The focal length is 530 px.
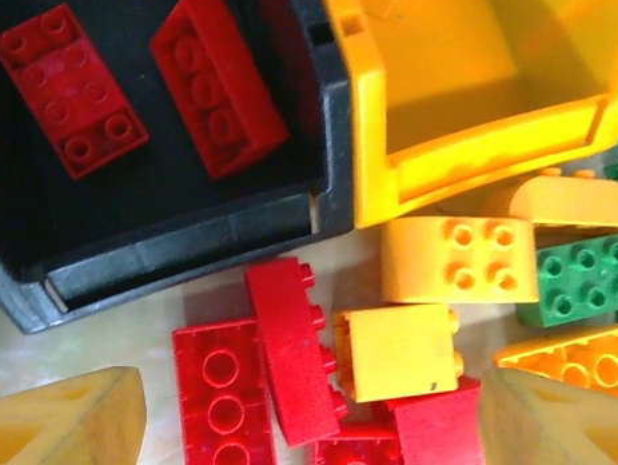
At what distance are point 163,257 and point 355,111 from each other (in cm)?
8.1

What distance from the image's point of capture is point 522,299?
0.197 m

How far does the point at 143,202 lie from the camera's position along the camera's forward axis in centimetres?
21.2

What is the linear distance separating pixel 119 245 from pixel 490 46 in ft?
0.627

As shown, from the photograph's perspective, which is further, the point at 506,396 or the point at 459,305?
the point at 459,305

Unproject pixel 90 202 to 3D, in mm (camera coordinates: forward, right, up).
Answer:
(209, -88, 12)

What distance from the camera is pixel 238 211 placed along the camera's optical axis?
0.179 meters

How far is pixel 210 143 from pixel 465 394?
5.36 inches

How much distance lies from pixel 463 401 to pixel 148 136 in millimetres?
153

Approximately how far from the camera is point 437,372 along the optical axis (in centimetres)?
19.5

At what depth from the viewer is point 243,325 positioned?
0.197m

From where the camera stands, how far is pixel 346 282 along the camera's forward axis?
226 millimetres

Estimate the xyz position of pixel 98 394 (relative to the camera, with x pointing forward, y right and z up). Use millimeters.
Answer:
(79, -31, -24)

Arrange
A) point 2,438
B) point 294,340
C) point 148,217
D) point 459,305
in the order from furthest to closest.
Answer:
point 459,305
point 148,217
point 294,340
point 2,438

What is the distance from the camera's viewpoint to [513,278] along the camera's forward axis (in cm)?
19.4

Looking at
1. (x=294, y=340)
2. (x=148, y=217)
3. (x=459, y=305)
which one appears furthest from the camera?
(x=459, y=305)

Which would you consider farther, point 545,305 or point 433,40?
point 433,40

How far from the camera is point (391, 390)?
7.56 inches

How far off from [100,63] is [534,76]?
0.188 metres

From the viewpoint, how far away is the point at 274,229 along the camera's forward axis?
18.9cm

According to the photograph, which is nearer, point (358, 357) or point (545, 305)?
point (358, 357)

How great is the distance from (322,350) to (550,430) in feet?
0.418

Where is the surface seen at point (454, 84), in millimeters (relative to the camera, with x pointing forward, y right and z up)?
(240, 68, 69)
